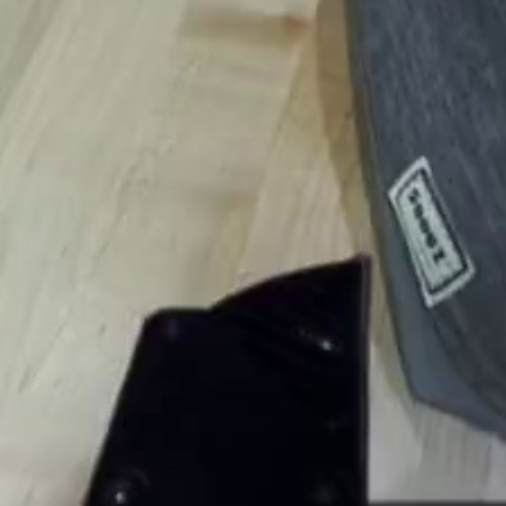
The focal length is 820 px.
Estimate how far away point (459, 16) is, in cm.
22.1
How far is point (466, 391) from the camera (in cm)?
23.1
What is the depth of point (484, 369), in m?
0.223
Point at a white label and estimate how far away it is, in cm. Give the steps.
Location: (437, 254)
Opposite edges: (408, 168), (452, 294)
Size in pixels = √((452 − 408)² + (294 − 168)²) = 133 px
Real size ≈ 3.7 cm
Distance = focal length × real size / size in pixels = 820 × 3.7 / 133 = 22.8 cm
